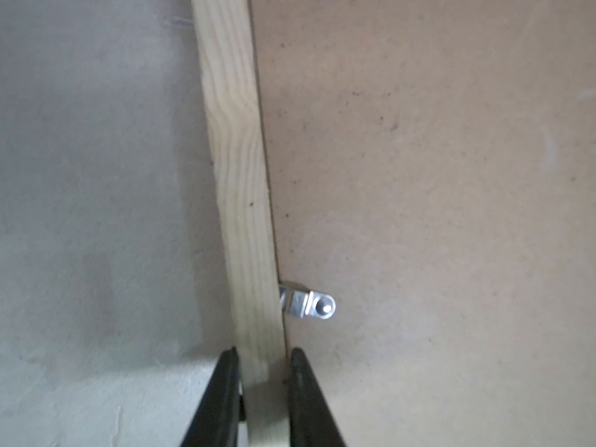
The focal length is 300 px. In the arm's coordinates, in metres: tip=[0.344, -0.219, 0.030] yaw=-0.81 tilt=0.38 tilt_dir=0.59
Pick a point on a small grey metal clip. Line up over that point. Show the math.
Small grey metal clip: at (316, 305)
Spot straight below the gripper: (260, 369)
Offset right in the image: about 0.022 m
Offset up in the image: about 0.012 m
Image right, in the arm's axes = (cos(yaw), sin(yaw)) = (cos(-0.81), sin(-0.81)) = (0.689, -0.724)
Image up, in the arm's axes = (-sin(yaw), cos(yaw)) = (0.724, 0.689)
Move = offset right * image right + offset up * image up = 0.022 * (0.689, -0.724) + 0.012 * (0.724, 0.689) = (0.024, -0.008) m
Goal = tip + move = (0.344, -0.219) + (0.024, -0.008) = (0.368, -0.227) m
Distance to move = sqrt(0.024^2 + (-0.008)^2) = 0.025 m
Already lined up (within 0.02 m)? 0.025 >= 0.02, so no
